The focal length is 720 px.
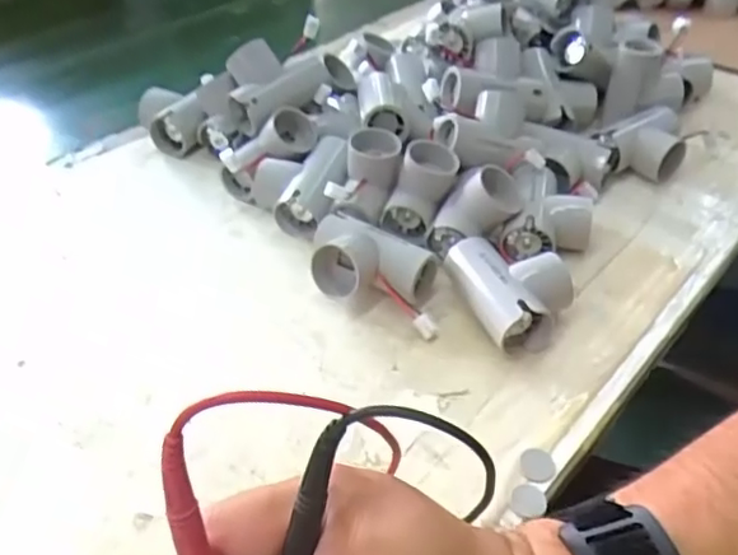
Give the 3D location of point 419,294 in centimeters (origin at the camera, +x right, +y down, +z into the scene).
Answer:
(3.1, 1.1, 44.3)

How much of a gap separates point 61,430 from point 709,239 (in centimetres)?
42.3

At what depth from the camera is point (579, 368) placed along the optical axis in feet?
1.316

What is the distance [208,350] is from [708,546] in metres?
0.265

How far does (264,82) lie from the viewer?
538 mm

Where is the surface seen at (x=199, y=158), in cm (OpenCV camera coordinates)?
(-13.3, -9.3, 56.2)

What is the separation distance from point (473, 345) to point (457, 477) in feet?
0.289

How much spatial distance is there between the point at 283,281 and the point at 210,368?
8.6 cm

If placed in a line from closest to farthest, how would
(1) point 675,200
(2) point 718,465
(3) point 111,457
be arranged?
(2) point 718,465 < (3) point 111,457 < (1) point 675,200

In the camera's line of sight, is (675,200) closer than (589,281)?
No

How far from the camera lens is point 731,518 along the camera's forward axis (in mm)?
249

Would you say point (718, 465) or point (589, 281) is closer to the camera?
point (718, 465)

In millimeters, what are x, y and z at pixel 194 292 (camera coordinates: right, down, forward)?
(-108, 9, 442)

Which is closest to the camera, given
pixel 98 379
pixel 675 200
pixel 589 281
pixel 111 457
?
pixel 111 457

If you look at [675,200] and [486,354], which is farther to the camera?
[675,200]

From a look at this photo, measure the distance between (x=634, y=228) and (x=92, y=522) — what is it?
1.250 ft

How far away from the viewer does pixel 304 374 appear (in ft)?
1.308

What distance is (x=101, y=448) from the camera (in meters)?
0.358

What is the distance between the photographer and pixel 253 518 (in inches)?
9.46

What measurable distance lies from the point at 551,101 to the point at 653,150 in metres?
0.086

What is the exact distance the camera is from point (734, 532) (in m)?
0.247

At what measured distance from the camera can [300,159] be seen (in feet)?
1.685

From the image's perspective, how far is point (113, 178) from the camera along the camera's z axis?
1.776 feet
